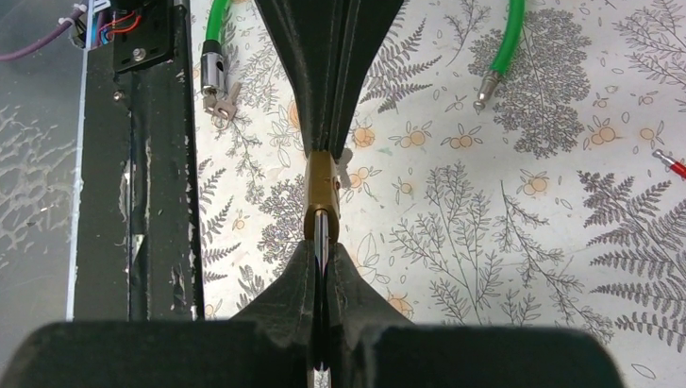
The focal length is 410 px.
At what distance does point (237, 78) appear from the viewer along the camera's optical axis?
0.392 metres

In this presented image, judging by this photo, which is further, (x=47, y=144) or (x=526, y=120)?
(x=47, y=144)

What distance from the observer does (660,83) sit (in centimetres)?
30.0

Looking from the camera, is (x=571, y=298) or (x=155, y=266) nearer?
(x=571, y=298)

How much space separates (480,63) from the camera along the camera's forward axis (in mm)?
338

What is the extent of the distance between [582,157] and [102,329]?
32.5 cm

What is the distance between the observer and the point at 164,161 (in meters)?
0.379

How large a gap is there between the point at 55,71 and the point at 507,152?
49.2 centimetres

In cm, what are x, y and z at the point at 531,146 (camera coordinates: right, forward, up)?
(13.9, 30.6, 3.5)

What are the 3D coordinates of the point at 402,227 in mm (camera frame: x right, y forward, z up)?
(44, 308, -25)

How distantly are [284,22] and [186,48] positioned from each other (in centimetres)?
35.0

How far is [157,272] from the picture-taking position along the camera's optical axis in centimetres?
34.2

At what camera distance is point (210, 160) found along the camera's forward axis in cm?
36.8

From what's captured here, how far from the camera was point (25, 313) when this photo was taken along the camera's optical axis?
1.169ft

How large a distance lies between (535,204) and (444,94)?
0.365 ft

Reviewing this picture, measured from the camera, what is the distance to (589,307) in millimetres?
263

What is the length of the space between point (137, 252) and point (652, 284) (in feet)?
1.269

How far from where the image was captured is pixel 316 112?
14.2 cm

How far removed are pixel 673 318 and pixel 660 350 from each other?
0.021 meters

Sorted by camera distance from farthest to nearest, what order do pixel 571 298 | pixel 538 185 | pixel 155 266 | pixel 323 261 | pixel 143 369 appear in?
pixel 155 266 → pixel 538 185 → pixel 571 298 → pixel 323 261 → pixel 143 369

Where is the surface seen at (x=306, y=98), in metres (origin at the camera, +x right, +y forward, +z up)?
(-0.013, 0.139, 0.032)

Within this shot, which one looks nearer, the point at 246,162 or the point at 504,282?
the point at 504,282

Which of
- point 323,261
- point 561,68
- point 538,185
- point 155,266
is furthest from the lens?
point 155,266
